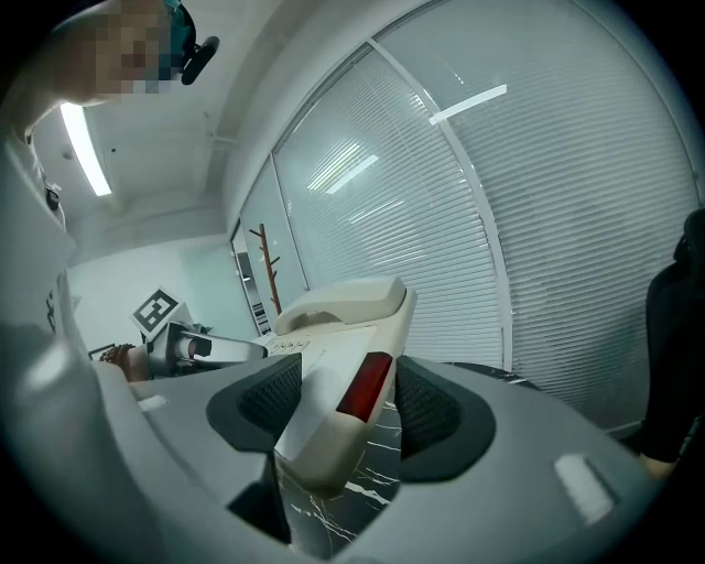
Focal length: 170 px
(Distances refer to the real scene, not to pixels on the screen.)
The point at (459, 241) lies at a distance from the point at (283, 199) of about 1.24 metres.
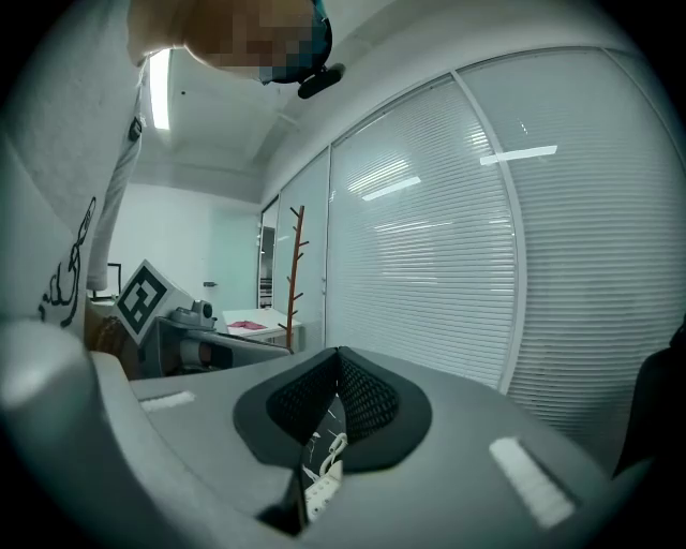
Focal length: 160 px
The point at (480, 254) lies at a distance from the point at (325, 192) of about 1.20 metres.
